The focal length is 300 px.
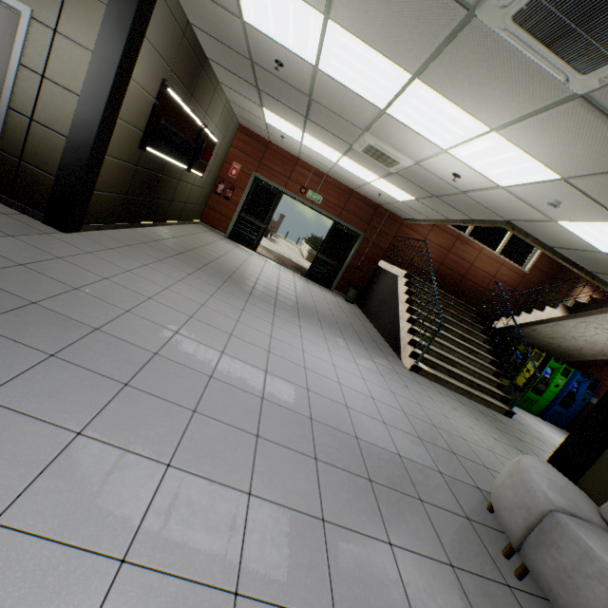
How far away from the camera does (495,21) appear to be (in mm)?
1972

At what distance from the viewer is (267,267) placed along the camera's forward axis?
349 inches

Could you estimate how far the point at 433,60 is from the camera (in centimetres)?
268

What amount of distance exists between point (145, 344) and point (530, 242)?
6506 mm

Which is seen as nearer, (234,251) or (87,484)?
(87,484)

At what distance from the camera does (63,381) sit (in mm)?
1886

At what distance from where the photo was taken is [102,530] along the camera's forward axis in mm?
1300

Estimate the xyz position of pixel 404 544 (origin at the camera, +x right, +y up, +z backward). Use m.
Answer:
(0.67, -1.61, -2.03)

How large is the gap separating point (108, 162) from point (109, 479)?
4.24 meters

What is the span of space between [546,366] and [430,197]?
214 inches

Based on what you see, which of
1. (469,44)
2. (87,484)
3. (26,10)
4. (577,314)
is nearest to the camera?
(87,484)

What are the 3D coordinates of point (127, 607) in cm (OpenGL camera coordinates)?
(-65, -113, -113)

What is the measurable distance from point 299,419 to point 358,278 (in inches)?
332

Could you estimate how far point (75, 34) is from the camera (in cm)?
342

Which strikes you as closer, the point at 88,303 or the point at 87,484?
the point at 87,484

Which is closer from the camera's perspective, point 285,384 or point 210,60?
point 285,384

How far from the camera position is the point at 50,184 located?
150 inches

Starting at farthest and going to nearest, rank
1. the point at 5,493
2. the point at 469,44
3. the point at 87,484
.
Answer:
1. the point at 469,44
2. the point at 87,484
3. the point at 5,493

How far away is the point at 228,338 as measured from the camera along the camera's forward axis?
351 cm

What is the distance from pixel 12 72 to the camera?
135 inches

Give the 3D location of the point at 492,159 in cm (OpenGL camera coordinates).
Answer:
(230, 177, -371)

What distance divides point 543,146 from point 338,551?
389cm

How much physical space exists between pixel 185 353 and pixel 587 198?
468cm
